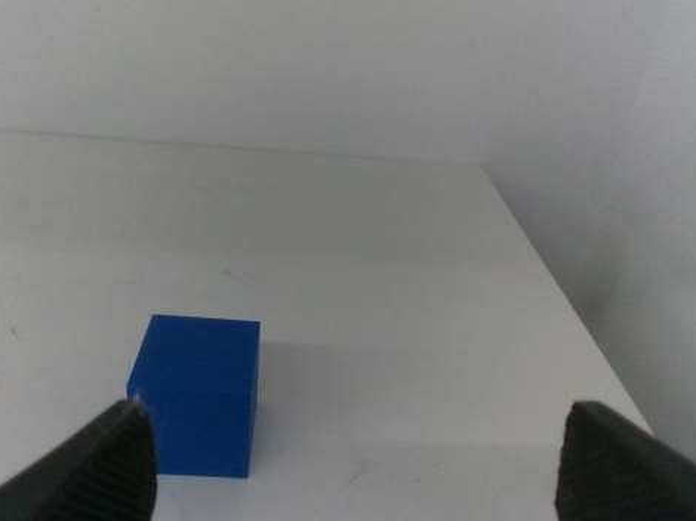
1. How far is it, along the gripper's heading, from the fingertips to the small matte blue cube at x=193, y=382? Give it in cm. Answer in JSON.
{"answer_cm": 13.8}
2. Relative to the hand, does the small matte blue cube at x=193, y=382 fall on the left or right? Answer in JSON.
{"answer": "left"}
